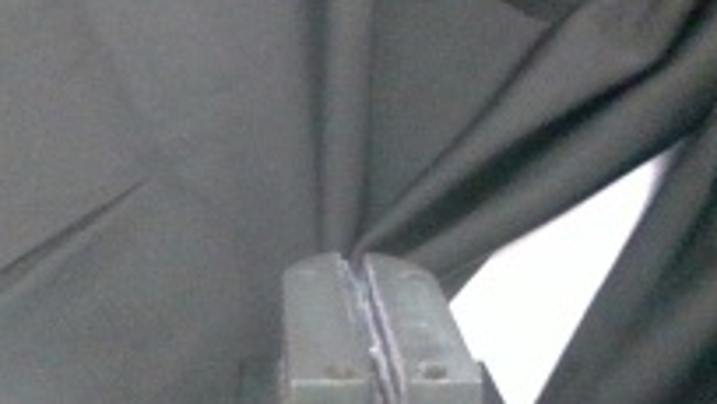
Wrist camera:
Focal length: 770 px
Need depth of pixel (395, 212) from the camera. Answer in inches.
5.3 inches
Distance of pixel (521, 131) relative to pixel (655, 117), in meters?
0.027 meters
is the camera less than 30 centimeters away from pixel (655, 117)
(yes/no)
yes
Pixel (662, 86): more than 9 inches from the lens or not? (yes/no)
no
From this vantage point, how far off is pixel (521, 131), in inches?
5.5 inches
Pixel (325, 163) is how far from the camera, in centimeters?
14.2 centimeters
